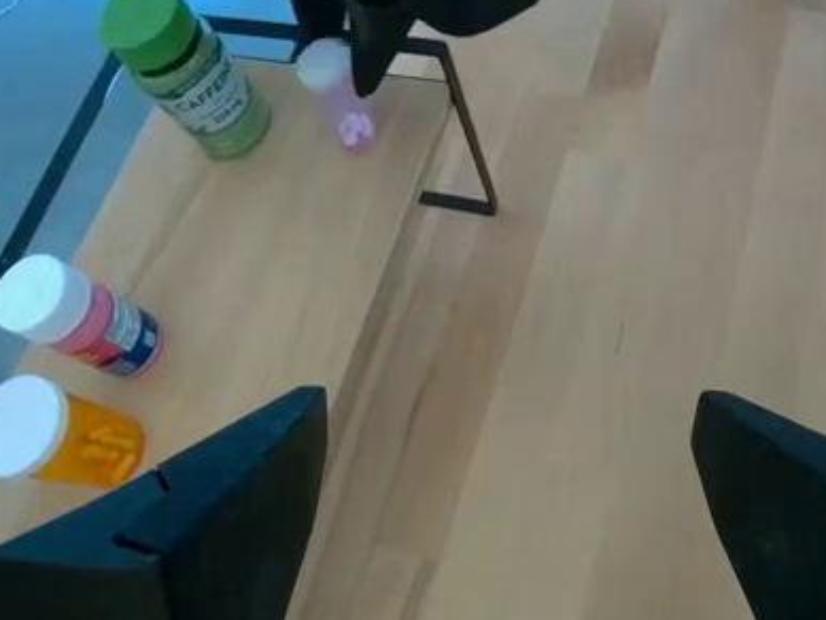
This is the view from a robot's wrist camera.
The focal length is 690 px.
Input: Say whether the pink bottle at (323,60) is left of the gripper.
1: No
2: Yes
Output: 2: Yes
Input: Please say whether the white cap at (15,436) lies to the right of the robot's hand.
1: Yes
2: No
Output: 2: No
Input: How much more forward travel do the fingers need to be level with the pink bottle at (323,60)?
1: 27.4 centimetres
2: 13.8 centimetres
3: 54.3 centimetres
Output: 1: 27.4 centimetres
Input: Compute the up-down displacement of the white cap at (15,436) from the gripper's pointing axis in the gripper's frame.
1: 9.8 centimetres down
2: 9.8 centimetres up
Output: 1: 9.8 centimetres down
